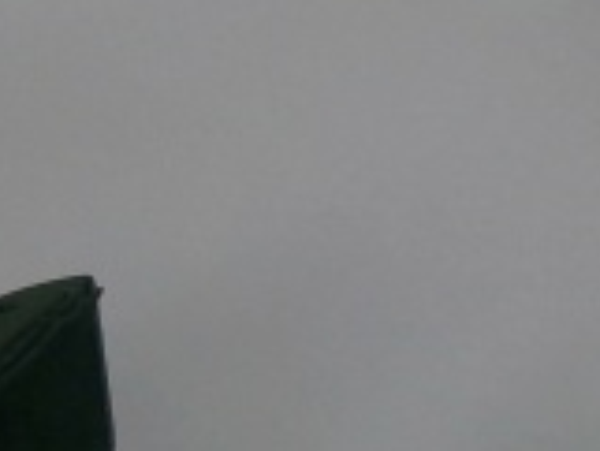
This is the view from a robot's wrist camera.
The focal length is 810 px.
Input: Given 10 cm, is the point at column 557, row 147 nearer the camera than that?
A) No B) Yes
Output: A) No
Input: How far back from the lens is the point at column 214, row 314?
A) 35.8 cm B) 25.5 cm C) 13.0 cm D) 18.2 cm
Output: D) 18.2 cm
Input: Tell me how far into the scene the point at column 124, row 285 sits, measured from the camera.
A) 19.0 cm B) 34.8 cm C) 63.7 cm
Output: A) 19.0 cm
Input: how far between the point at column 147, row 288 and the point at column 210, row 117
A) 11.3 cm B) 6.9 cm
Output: B) 6.9 cm
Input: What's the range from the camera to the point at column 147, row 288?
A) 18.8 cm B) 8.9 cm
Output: A) 18.8 cm
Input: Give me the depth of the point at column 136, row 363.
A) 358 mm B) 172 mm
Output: B) 172 mm
